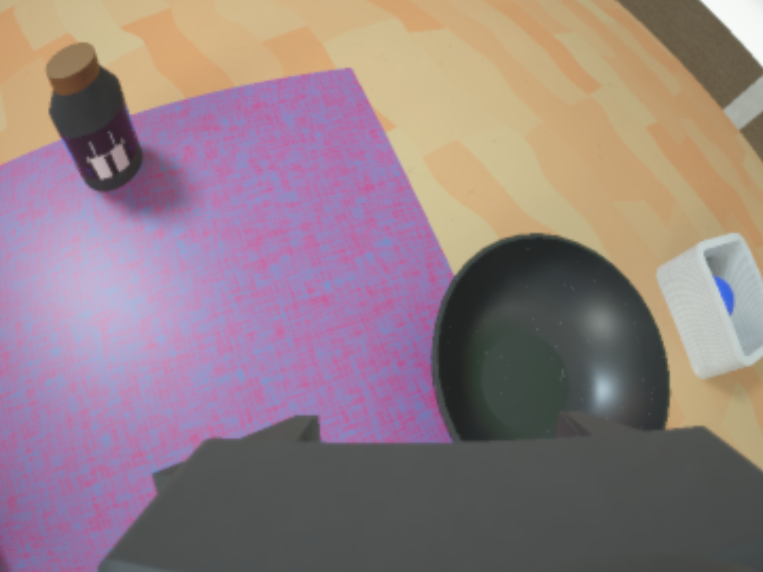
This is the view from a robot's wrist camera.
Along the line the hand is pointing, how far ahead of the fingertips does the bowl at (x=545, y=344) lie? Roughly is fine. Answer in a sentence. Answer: I'd say 7 inches.
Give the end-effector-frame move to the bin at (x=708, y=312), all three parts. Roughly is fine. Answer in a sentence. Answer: Shift 9 inches to the right, 0 inches up and 7 inches forward.
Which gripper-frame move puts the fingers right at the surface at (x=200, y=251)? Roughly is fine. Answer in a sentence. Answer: The move is 5 inches to the left, 2 inches up and 6 inches forward.
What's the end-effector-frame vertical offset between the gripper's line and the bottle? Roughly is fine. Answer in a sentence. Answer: Move 5 inches up.
